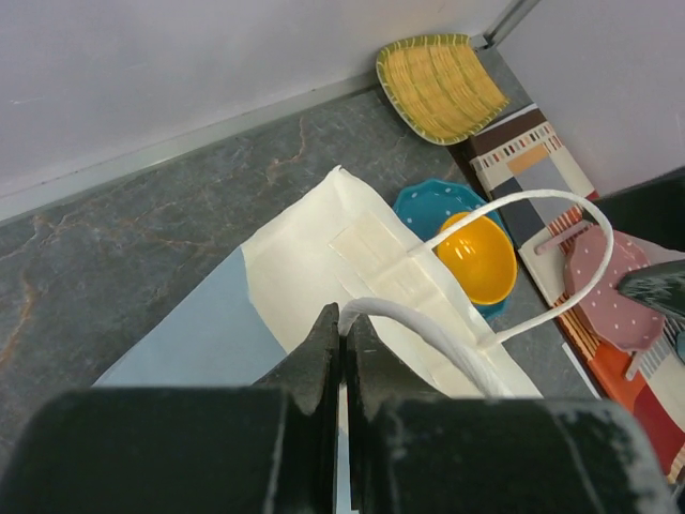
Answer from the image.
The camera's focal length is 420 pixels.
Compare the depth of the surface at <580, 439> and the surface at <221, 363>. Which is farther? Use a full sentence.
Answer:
Depth comparison of the surface at <580, 439> and the surface at <221, 363>: the farther is the surface at <221, 363>.
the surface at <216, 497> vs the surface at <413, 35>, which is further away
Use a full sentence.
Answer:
Of the surface at <216, 497> and the surface at <413, 35>, the one with the larger depth is the surface at <413, 35>.
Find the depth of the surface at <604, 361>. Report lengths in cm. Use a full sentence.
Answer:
The camera sees the surface at <604, 361> at a depth of 59.8 cm.
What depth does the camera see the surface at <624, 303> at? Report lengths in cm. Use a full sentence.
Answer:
The surface at <624, 303> appears at a camera distance of 64.2 cm.
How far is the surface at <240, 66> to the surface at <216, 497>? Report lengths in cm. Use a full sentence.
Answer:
From the surface at <240, 66> to the surface at <216, 497> it is 47.4 cm.
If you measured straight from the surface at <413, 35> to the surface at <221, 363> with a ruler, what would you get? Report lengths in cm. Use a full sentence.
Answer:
Between the surface at <413, 35> and the surface at <221, 363>, the distance is 51.7 cm.
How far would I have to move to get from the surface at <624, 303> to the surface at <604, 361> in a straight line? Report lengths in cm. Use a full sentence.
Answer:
As the crow flies, the surface at <624, 303> to the surface at <604, 361> is 10.7 cm.
